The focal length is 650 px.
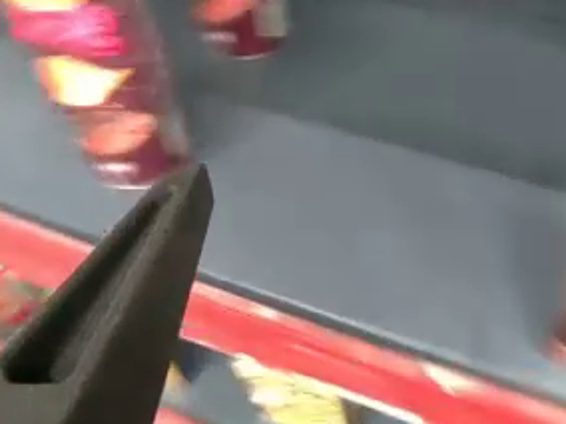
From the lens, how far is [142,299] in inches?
3.77

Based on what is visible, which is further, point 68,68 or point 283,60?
point 283,60

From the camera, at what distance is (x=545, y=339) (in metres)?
0.349

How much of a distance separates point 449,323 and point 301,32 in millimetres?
287

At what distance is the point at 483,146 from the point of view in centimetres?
43.5

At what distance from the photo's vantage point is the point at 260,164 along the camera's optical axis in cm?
46.7

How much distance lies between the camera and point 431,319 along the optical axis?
370mm

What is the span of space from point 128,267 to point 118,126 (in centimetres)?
32.4

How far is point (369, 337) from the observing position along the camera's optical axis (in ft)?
1.234

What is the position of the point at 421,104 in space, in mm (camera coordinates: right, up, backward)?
(102, 79, -470)

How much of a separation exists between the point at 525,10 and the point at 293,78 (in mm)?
198

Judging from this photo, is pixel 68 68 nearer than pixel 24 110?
Yes

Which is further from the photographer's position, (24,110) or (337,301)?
(24,110)

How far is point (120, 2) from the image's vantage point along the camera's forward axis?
0.357m

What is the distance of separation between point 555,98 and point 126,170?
300 millimetres

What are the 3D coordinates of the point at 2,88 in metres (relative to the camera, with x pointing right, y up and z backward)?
(-0.216, 0.099, -0.572)

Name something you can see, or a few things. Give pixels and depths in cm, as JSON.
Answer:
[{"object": "chip can", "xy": [64, 20], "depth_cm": 35.5}]

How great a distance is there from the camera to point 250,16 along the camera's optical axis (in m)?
0.499
